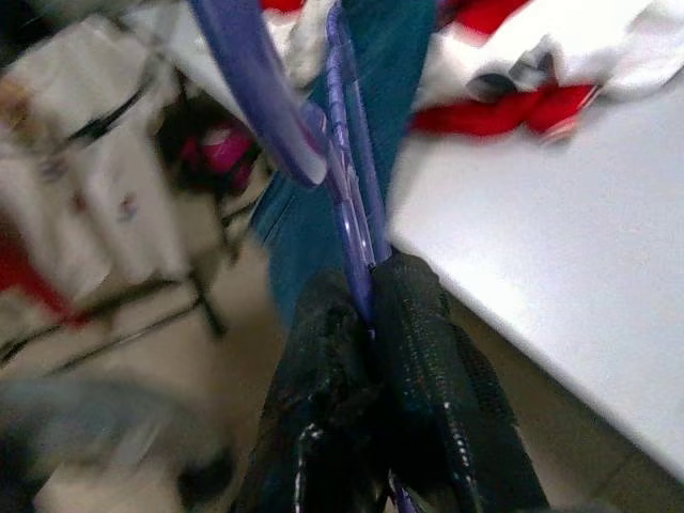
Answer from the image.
depth to pixel [510, 82] = 0.392 meters
pixel [492, 238] distance to camera = 0.357 meters
viewer distance to pixel [428, 275] = 0.078 meters
